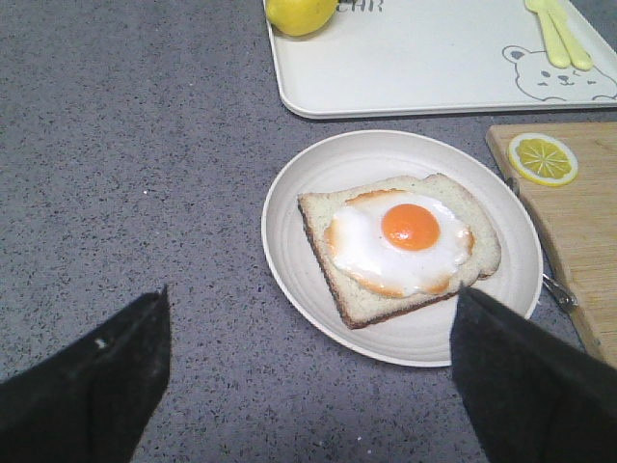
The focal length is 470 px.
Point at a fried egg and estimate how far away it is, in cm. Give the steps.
Position in the image: (397, 240)
Endpoints: (345, 204), (450, 278)
Span in pixels = sqrt((450 - 345)^2 + (278 - 204)^2) = 128 px
True span: about 8.9 cm
Distance = focal length * true span / span in pixels = 470 * 8.9 / 128 = 32.7 cm
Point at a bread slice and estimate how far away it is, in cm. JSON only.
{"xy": [362, 308], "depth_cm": 30.7}
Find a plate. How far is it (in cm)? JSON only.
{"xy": [350, 159], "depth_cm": 39.5}
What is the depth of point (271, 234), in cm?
33.4
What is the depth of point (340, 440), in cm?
27.5
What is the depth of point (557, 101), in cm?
47.4
